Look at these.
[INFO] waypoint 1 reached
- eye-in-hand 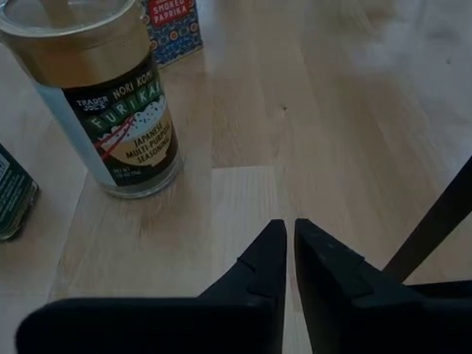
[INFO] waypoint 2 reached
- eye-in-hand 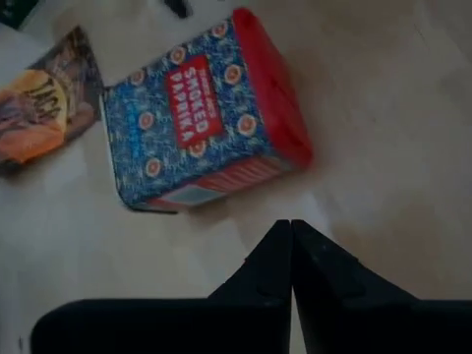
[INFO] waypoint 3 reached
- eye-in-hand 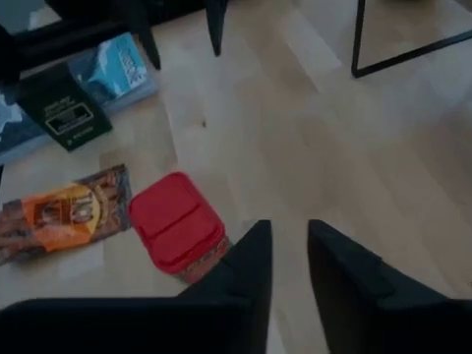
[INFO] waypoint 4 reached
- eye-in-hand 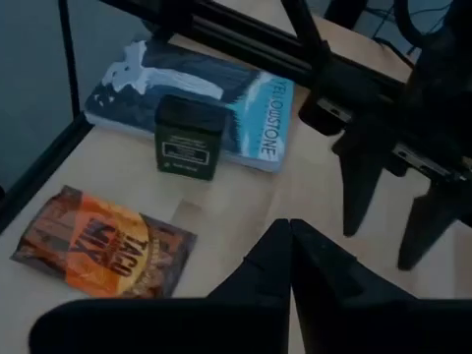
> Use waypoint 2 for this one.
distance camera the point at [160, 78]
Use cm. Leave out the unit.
14.4
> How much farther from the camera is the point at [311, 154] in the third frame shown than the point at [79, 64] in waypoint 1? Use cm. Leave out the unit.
17.0
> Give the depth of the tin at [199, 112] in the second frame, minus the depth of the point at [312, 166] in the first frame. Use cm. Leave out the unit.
-9.6
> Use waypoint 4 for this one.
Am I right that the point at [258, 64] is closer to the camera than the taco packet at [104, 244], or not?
No.
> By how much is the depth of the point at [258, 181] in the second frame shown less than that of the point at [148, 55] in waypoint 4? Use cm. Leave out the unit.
24.2
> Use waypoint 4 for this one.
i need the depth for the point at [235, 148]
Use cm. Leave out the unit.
34.9
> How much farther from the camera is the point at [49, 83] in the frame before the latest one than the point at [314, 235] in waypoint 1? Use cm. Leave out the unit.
23.8
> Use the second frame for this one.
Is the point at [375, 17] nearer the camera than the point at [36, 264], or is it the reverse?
point at [375, 17]
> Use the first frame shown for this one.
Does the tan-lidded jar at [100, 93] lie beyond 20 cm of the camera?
No.
